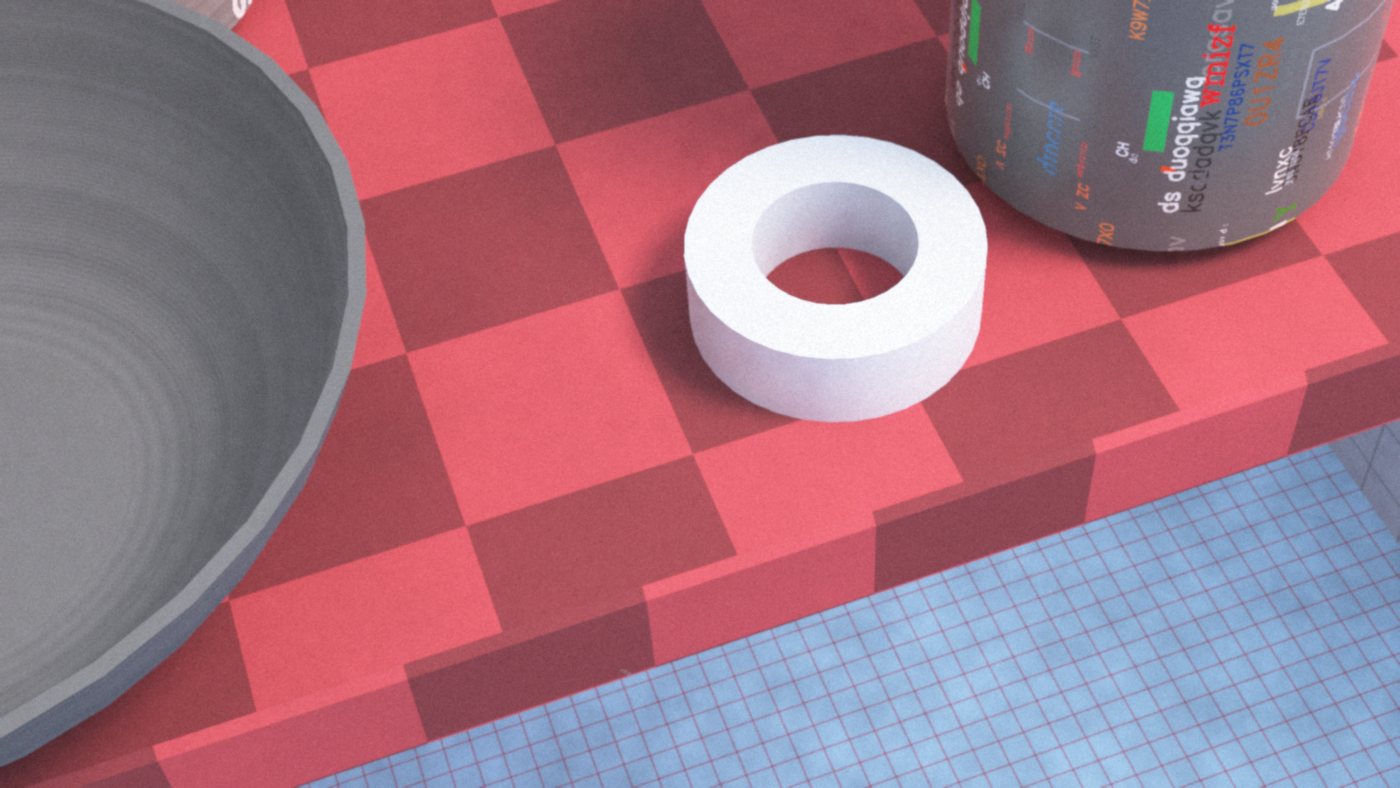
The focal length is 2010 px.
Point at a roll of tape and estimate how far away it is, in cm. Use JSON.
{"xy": [835, 342], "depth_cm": 36.9}
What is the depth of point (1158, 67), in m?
0.359
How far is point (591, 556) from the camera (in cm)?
36.5
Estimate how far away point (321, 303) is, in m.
0.355
